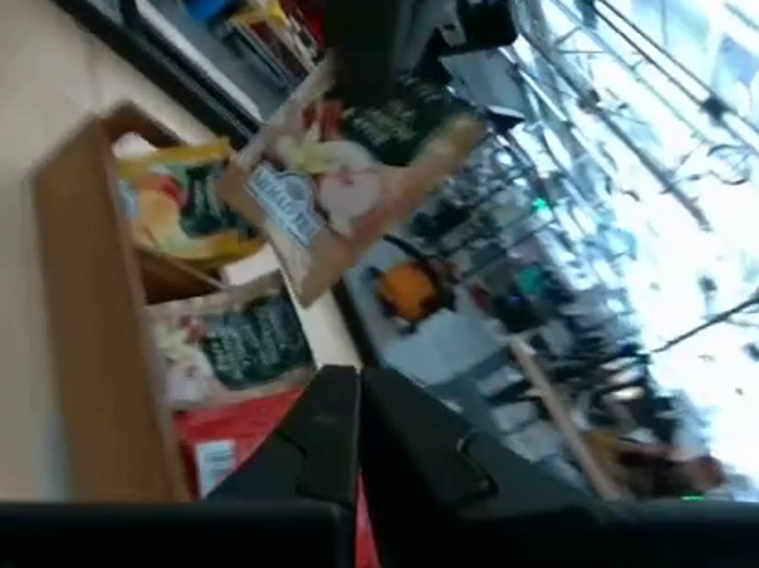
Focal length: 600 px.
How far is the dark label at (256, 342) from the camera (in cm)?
27.2
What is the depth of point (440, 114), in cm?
18.2
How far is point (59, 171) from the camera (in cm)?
29.2
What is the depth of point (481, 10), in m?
0.256
